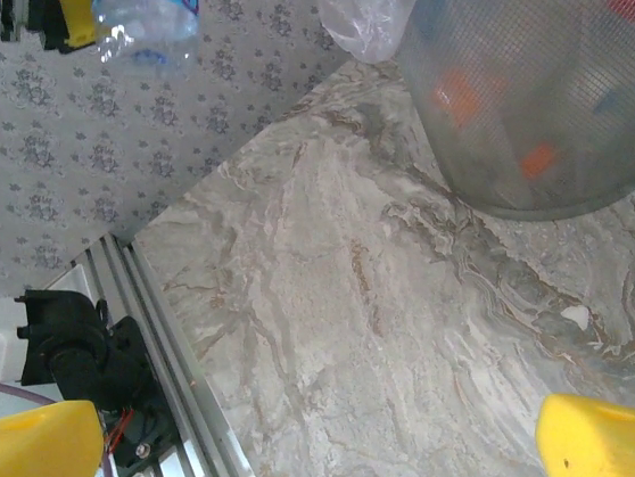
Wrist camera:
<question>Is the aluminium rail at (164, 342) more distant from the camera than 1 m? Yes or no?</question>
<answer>no</answer>
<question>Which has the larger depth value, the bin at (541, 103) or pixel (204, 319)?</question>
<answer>pixel (204, 319)</answer>
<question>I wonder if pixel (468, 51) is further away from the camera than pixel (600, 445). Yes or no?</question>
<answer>yes</answer>
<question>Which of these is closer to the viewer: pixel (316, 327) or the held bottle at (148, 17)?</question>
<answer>held bottle at (148, 17)</answer>
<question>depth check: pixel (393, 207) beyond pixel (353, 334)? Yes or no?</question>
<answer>yes</answer>
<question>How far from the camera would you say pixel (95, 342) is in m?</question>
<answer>0.419</answer>
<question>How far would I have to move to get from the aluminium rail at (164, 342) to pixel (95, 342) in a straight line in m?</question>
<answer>0.113</answer>
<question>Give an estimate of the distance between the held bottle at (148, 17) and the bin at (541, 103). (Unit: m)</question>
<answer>0.283</answer>
